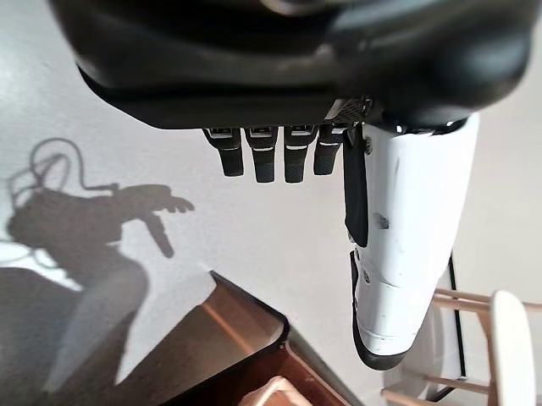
camera to the spot at 109,366 distance pls
[A] 18 in [B] 10 in
Answer: A
Let me know the depth of the spot at 328,318.
[A] 15 in [B] 31 in [C] 8 in
Answer: B
Can you measure the spot at 491,199 to the spot at 103,275?
[A] 30 in [B] 53 in [C] 17 in [D] 10 in
Answer: B
Guess how far the spot at 103,275 is from the lens.
[A] 36 in [B] 10 in [C] 19 in
Answer: C
Estimate the distance between the camera and the spot at 491,199.
[A] 26 in [B] 15 in [C] 44 in [D] 9 in
Answer: C
Of the spot at 2,233 and the spot at 304,304, is the latter farther from the camera?
[A] No [B] Yes
Answer: B
